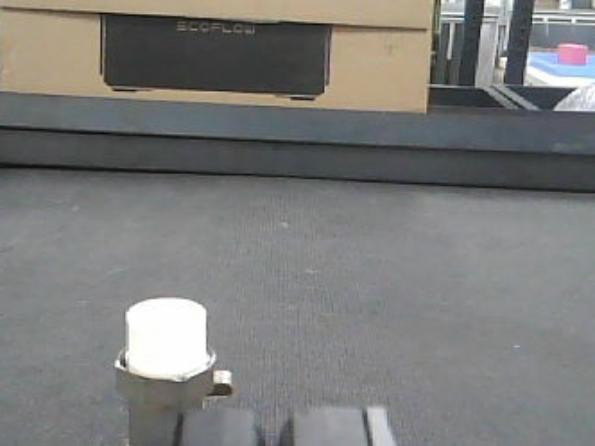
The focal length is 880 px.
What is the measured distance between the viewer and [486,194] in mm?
934

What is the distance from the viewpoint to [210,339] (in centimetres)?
55.8

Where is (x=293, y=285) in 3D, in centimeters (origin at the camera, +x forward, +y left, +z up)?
(65.6, 0.3, -4.7)

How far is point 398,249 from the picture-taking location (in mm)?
749

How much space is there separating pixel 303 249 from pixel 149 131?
0.924 ft

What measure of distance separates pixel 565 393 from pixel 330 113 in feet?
1.564

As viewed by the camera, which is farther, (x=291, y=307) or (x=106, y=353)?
(x=291, y=307)

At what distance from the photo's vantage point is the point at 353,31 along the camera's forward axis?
912mm

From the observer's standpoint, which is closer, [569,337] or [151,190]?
[569,337]

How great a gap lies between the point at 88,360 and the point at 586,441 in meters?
0.279

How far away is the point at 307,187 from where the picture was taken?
0.927m

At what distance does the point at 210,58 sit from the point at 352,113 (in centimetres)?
15.9

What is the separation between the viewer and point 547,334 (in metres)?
0.598

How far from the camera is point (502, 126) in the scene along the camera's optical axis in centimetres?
95.0

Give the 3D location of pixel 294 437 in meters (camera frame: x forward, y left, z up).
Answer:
(0.097, 0.000, -0.024)

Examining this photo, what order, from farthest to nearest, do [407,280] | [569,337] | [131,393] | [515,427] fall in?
[407,280], [569,337], [515,427], [131,393]

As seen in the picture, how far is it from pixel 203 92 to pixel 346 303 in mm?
387

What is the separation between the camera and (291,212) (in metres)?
0.837

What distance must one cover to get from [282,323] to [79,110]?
0.438 meters

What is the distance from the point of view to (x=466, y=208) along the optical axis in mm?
882

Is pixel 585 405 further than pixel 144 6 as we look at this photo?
No

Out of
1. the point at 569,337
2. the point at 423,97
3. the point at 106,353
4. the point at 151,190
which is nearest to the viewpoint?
the point at 106,353

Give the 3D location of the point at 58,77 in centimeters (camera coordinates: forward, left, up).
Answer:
(91.8, 25.1, 15.3)
